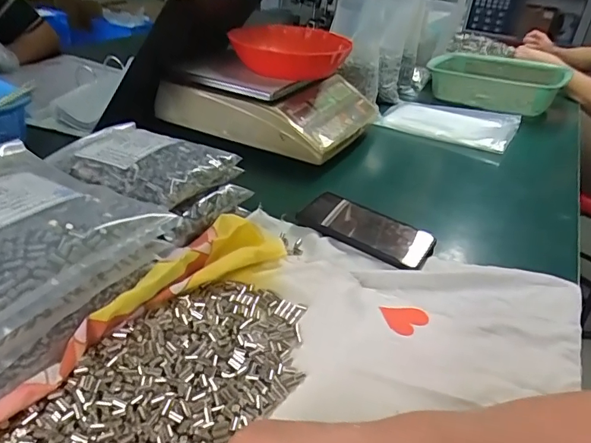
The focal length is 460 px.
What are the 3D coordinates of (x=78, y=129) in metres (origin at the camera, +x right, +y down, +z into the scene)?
(-0.362, -0.153, 0.783)

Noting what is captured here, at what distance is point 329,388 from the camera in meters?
0.382

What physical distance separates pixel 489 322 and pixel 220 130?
0.517 metres

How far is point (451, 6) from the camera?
115.1cm

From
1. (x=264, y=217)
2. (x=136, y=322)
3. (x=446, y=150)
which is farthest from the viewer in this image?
(x=446, y=150)

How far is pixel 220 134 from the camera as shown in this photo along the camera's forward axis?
2.552ft

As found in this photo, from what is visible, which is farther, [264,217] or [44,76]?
[44,76]

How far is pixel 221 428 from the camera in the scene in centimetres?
33.2

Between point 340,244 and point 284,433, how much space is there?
337mm

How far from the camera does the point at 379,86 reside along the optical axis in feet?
3.301

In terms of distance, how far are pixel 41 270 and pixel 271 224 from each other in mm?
287

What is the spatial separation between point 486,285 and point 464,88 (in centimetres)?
66.6

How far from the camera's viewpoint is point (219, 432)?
33.0 centimetres

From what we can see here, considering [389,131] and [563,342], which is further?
[389,131]

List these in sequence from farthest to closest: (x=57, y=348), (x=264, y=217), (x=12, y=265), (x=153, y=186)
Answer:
(x=264, y=217) > (x=153, y=186) > (x=57, y=348) > (x=12, y=265)

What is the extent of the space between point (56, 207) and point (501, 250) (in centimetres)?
48.3

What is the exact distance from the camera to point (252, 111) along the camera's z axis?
2.344ft

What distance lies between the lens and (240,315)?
0.435 meters

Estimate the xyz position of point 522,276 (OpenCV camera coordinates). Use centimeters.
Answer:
(25.7, 6.2, 51.6)

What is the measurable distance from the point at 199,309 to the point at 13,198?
0.589ft

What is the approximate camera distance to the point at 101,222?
38.4cm

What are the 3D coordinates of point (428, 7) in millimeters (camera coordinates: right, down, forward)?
(300, -482, 1036)
